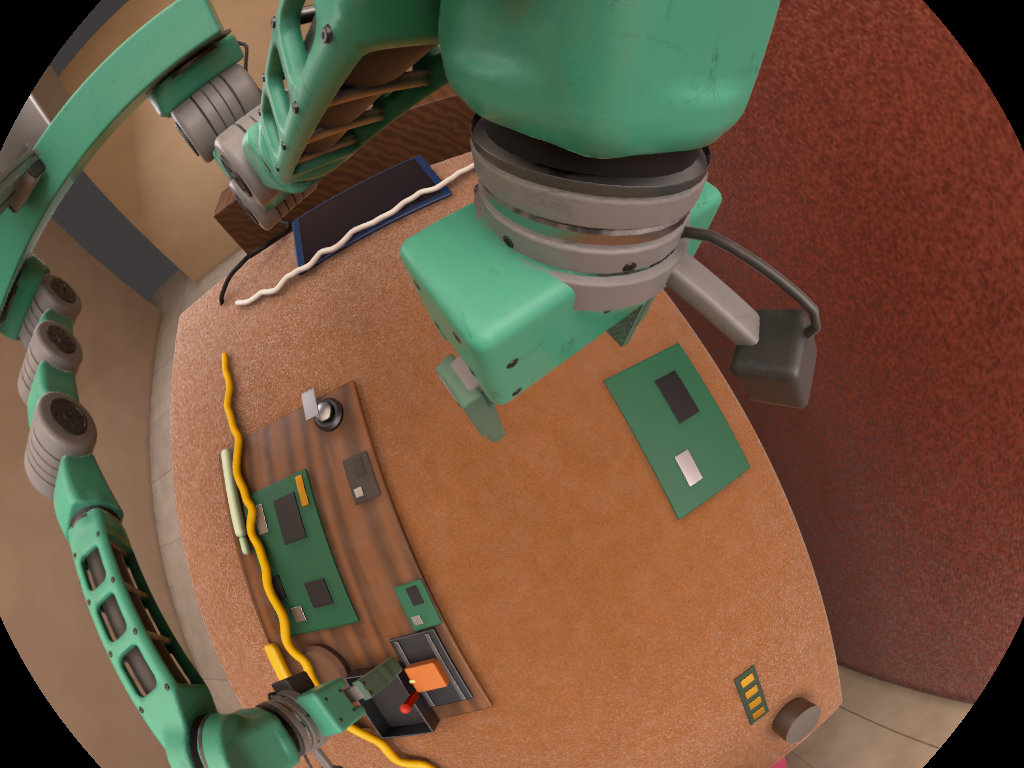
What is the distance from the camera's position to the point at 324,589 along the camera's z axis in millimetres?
458

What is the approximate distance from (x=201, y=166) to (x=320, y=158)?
253.8 centimetres

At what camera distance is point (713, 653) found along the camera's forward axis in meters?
0.394

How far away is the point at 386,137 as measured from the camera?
0.945 m

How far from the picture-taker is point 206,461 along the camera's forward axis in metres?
0.576

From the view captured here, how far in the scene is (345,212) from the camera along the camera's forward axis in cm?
79.5

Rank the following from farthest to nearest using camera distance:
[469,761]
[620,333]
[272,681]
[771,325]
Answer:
[272,681] → [469,761] → [620,333] → [771,325]

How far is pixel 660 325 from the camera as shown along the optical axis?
0.622 metres

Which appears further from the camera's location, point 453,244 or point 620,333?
point 620,333

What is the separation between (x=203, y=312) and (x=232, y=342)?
27.0 centimetres

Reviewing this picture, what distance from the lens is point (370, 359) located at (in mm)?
635

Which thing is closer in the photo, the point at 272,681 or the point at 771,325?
the point at 771,325

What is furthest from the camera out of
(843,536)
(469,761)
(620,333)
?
(843,536)

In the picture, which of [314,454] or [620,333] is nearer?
[620,333]

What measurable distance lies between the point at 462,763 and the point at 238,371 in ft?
3.279

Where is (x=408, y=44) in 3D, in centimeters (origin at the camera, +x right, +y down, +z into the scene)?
(-2.6, -8.5, 5.1)

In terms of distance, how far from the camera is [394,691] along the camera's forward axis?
1.294ft

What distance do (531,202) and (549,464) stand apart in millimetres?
512

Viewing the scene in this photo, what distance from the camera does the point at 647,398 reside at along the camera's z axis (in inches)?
22.28

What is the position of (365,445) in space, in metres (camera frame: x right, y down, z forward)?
(-0.262, 0.110, 0.561)

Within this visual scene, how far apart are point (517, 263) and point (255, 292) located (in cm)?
100.6

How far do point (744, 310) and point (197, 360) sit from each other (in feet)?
3.787

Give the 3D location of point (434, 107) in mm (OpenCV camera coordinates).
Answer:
(-279, -997, 915)
